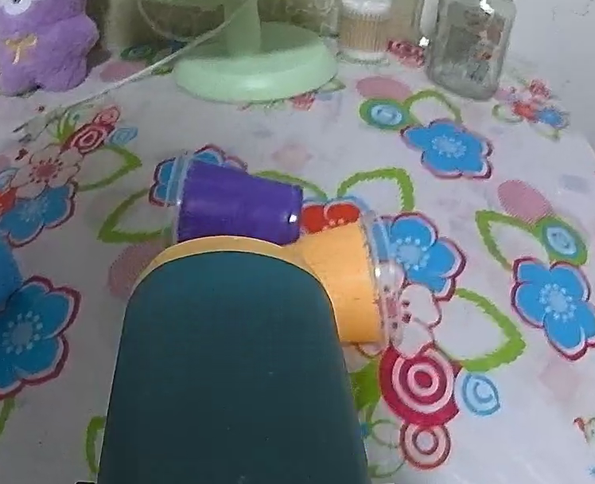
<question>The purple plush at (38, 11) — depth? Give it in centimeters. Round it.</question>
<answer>About 45 cm.</answer>
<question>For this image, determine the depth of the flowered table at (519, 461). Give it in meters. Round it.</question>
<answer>About 0.24 m.</answer>
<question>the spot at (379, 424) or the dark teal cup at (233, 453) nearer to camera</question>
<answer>The dark teal cup at (233, 453) is closest.</answer>
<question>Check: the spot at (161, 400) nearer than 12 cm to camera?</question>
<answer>Yes</answer>
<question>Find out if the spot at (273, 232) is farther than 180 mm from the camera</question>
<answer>Yes</answer>
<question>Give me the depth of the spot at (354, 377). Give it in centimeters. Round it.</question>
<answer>Roughly 27 cm.</answer>
